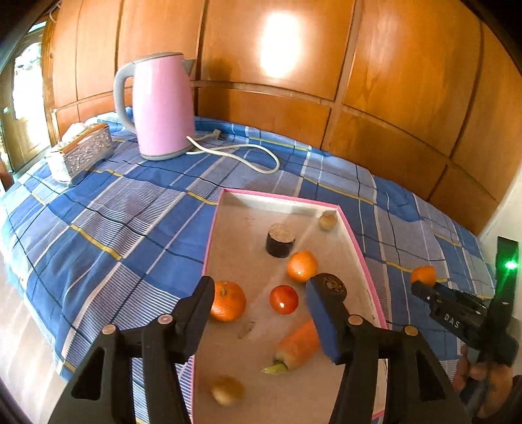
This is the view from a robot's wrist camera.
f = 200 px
If this picture were projected onto a screen, which side would the tray at (351,240) be on for the audience in front: right or left?
=> right
Which image half, right or left, should the arm drop a lid in so it shares a side with the part of the tray at (351,240)?
=> right
